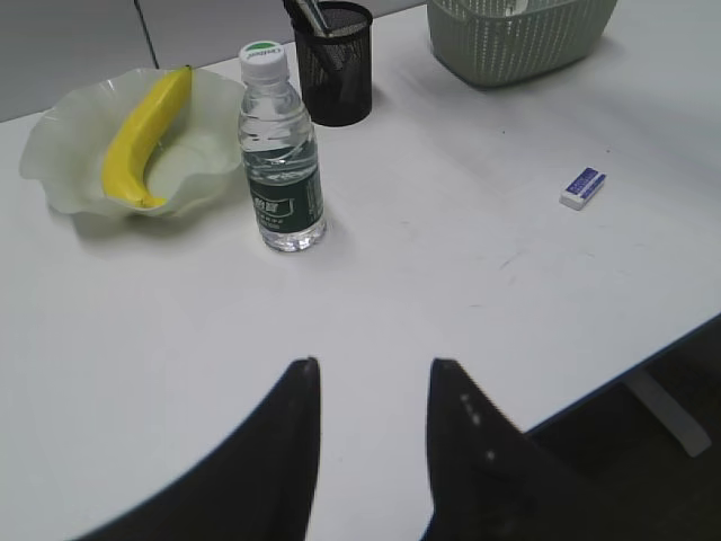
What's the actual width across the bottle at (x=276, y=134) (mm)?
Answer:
Around 54 mm across.
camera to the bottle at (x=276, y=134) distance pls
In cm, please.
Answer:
That's 39.9 cm.
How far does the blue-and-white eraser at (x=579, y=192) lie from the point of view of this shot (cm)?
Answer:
Looks like 50.5 cm.
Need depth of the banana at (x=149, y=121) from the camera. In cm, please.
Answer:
The depth is 54.7 cm.
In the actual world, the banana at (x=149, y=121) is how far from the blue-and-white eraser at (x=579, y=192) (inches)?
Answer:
16.3 in or so.
